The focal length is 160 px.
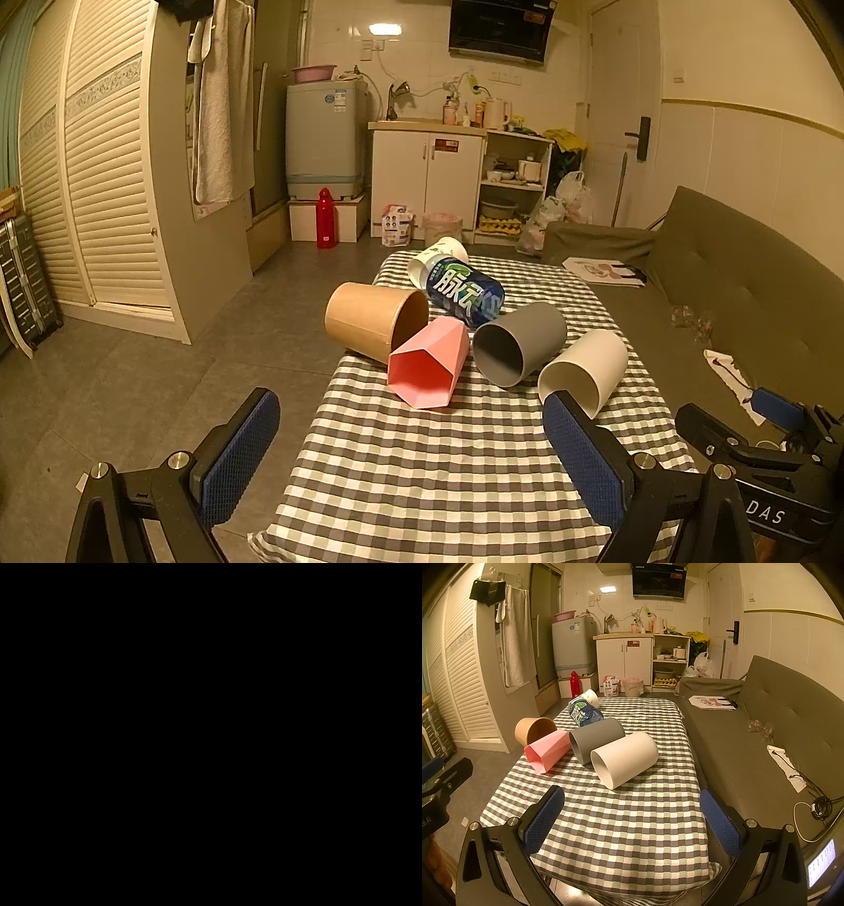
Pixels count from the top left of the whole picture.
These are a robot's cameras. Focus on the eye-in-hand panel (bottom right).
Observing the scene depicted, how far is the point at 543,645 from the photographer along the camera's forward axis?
148.7cm

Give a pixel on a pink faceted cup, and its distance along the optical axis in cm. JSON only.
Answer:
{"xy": [547, 750], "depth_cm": 27.4}

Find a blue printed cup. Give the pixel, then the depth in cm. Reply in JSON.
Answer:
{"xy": [585, 715], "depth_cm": 36.8}

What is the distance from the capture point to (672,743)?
0.366 metres

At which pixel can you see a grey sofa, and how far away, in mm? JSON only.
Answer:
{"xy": [729, 747], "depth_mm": 667}

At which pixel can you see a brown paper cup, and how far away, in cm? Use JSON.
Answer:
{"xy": [533, 730], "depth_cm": 31.8}

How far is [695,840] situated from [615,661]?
2.073m

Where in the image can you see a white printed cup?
(589,697)

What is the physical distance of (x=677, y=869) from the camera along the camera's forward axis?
149mm

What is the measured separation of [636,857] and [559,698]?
225.2cm

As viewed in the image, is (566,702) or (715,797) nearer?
(715,797)

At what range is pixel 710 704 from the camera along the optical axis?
3.410 feet

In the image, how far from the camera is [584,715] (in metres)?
0.367

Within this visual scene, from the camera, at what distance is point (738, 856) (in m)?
0.042

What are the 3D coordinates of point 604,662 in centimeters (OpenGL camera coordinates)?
(-36.5, 99.5, -189.6)

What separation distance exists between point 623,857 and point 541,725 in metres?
0.314

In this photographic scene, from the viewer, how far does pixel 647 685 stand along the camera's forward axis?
204.9 centimetres

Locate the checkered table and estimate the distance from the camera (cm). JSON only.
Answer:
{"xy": [622, 826], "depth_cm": 20.8}

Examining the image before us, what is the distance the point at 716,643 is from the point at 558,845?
2253mm

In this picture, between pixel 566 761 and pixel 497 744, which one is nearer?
pixel 566 761

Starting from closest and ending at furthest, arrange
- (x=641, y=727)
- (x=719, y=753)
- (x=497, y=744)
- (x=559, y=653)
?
1. (x=641, y=727)
2. (x=719, y=753)
3. (x=497, y=744)
4. (x=559, y=653)

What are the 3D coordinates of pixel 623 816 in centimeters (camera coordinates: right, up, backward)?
(-1.4, -11.4, -22.2)

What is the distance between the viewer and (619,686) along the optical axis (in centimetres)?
207.1
